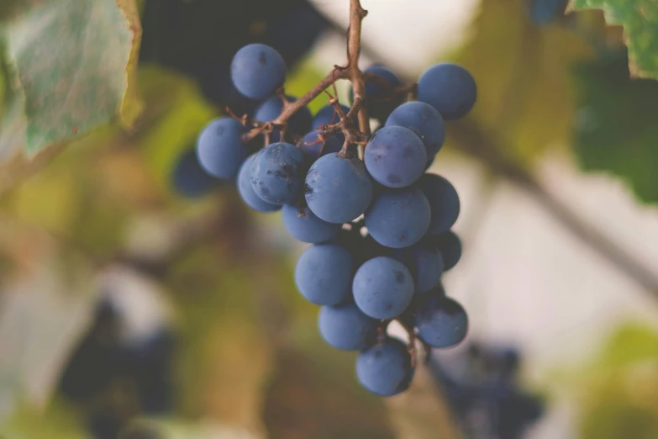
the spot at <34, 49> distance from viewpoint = 21.8 cm
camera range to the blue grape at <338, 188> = 17.7 cm
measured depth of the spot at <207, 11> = 24.6 cm
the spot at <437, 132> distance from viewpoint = 19.2 cm
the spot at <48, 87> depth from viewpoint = 21.6 cm
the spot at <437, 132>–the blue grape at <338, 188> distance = 2.9 cm
